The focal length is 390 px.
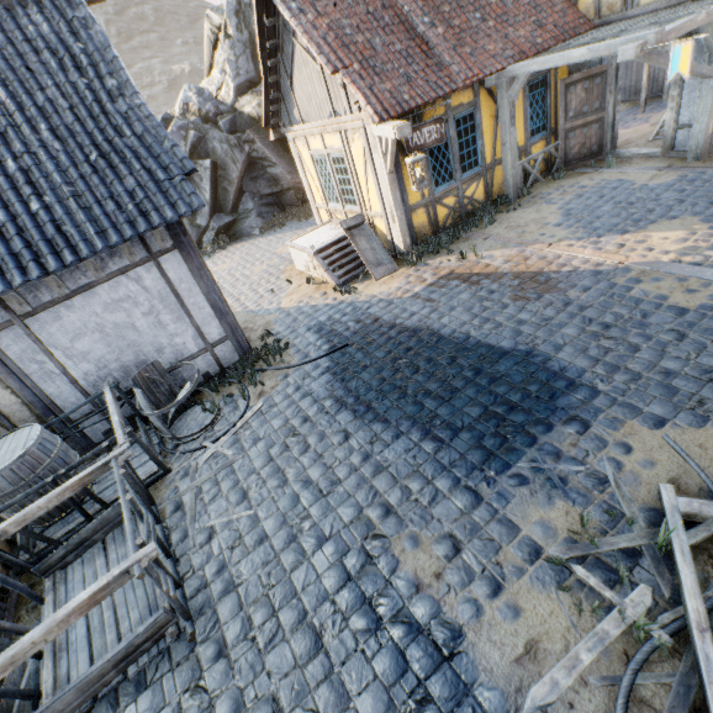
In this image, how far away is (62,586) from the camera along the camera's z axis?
181 inches

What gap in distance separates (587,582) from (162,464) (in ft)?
16.9

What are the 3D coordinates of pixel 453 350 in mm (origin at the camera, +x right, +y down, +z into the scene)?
(1484, -94, 6086)

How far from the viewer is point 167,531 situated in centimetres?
494

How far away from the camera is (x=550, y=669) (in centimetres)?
295

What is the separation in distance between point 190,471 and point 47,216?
3.77m

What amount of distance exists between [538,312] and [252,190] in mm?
12559

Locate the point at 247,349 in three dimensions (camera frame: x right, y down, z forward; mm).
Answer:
(-2091, -140, 7515)

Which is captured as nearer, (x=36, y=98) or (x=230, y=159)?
(x=36, y=98)

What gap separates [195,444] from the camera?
606 centimetres

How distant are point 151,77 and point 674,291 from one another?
79.3 m

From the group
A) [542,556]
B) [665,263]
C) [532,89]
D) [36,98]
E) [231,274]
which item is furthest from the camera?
[231,274]

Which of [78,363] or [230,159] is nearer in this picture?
[78,363]

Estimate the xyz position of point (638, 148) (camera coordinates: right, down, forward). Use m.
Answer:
(7.20, -5.32, 10.04)

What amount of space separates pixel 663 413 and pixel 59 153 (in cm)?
788

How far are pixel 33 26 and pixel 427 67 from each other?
21.4ft

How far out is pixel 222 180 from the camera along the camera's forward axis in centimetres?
1450

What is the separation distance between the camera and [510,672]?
9.84 feet

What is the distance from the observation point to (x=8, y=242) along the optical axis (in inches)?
184

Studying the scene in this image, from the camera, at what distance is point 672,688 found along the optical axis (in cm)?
269

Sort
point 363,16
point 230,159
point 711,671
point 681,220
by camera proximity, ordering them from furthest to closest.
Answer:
point 230,159, point 363,16, point 681,220, point 711,671

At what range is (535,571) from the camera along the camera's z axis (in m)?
3.46

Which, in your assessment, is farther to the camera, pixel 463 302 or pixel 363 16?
pixel 363 16
